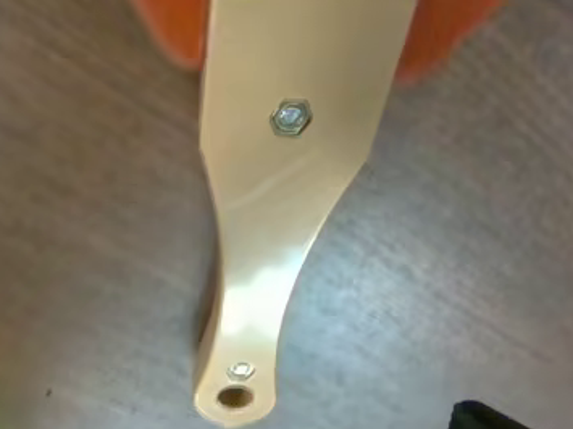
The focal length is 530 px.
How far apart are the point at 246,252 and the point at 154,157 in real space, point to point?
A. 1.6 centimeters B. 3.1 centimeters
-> B.
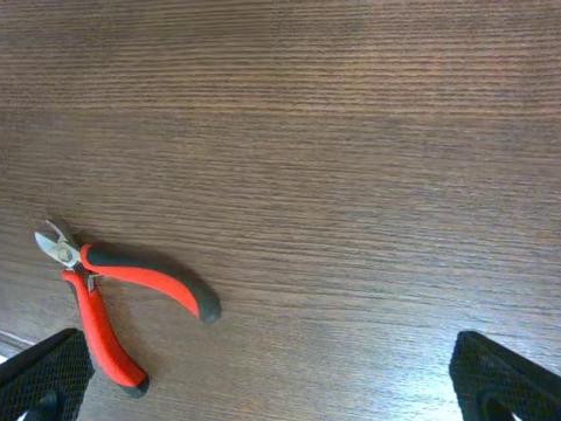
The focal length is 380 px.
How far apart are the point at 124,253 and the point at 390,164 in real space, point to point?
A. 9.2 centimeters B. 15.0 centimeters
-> B.
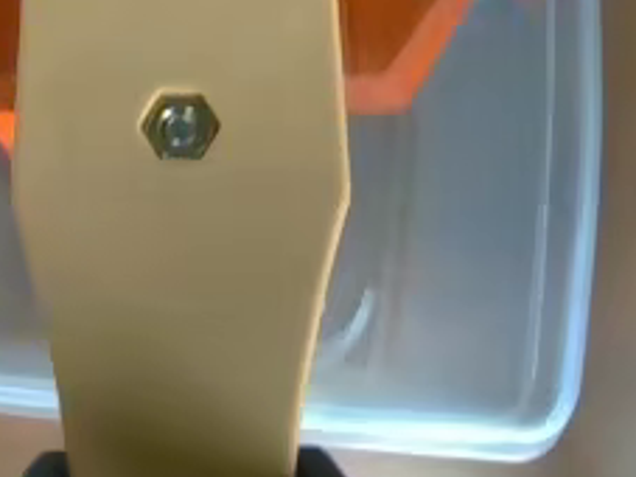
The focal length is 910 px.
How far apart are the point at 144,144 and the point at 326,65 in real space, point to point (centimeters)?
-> 1.6 centimeters.
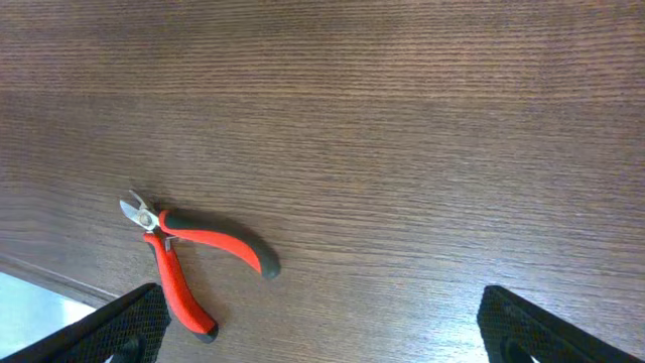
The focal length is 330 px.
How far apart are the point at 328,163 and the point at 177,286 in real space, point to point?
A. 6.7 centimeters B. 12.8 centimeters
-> B.
